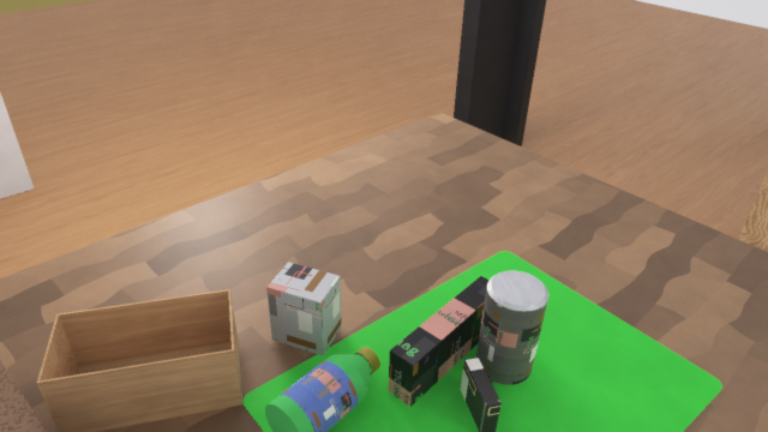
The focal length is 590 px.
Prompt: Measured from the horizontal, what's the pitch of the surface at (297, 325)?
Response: approximately 90 degrees

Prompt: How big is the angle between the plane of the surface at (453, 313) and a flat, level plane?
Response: approximately 0 degrees

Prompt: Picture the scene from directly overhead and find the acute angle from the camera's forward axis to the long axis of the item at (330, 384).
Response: approximately 40 degrees

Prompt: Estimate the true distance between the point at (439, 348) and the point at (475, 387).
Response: approximately 6cm

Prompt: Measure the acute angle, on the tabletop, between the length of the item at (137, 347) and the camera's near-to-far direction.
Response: approximately 75 degrees

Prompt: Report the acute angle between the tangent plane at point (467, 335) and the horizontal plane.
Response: approximately 90 degrees

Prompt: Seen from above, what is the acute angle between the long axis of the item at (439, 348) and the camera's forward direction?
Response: approximately 41 degrees

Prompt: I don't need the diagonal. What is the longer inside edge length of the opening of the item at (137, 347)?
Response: approximately 18cm

